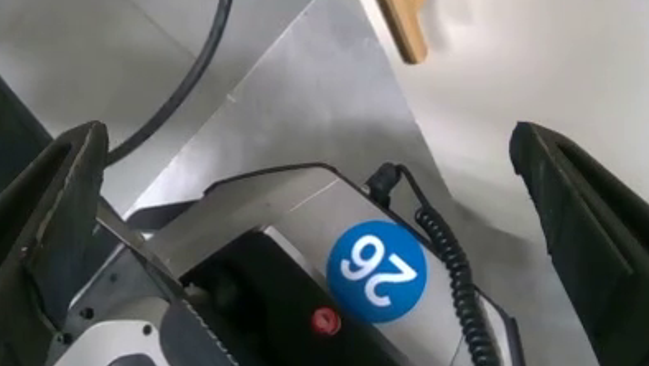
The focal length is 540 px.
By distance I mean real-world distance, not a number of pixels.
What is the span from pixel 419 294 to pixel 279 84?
49.1cm

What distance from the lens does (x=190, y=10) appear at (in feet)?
2.46

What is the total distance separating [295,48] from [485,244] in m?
0.43

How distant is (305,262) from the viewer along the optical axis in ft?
1.82

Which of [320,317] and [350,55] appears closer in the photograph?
[320,317]

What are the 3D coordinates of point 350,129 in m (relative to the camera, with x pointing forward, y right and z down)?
(0.832, 0.037, -0.083)

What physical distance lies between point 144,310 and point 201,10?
0.53m

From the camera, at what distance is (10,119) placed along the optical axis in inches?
17.08

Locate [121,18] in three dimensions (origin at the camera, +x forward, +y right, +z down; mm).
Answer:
(683, -273, -220)

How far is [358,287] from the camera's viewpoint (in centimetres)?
52.1

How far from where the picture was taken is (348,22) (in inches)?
34.44

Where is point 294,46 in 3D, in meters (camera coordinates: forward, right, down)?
(0.900, -0.053, -0.232)

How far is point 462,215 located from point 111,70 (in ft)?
1.74

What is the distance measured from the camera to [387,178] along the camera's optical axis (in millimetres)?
583

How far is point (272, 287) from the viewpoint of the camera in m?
0.56

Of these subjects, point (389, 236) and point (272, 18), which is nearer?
point (389, 236)

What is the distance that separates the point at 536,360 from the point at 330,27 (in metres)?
0.57

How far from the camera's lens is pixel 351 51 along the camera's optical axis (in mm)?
858

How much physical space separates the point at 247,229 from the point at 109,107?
33.8 cm

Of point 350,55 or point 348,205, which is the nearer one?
point 348,205

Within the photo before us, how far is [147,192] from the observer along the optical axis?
942 millimetres
